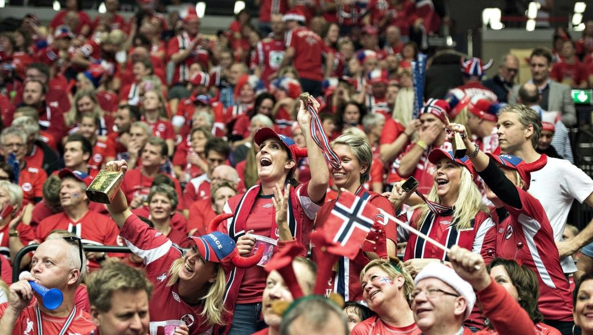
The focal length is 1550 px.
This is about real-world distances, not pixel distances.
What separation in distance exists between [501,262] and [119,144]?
1172cm

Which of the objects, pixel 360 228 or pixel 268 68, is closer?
pixel 360 228

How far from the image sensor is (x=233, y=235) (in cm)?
1009

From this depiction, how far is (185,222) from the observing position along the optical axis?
1483 centimetres

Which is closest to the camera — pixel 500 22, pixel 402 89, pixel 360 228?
pixel 360 228

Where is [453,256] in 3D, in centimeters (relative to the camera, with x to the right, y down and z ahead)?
(71, 40, 701)

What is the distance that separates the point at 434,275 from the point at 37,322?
2797 mm

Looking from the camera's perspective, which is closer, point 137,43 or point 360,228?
point 360,228

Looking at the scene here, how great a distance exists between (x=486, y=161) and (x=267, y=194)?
1.86m

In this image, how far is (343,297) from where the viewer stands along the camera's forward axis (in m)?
9.91

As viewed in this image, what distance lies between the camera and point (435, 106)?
1404 centimetres

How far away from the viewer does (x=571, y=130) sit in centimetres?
1831

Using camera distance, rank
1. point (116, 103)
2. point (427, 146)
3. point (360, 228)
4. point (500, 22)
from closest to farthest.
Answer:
1. point (360, 228)
2. point (427, 146)
3. point (116, 103)
4. point (500, 22)

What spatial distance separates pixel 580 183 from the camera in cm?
1067

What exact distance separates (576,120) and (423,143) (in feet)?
18.3

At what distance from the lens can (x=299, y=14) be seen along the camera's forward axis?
30.1m

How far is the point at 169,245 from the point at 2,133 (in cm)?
831

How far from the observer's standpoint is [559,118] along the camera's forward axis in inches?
674

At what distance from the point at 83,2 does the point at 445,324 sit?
31884 millimetres

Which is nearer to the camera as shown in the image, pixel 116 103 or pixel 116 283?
pixel 116 283

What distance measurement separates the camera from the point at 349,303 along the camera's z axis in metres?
10.1

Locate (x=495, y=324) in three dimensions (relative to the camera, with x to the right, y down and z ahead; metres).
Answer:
(0.94, 0.74, 7.30)

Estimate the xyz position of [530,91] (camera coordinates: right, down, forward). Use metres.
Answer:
(2.53, -0.83, 16.77)
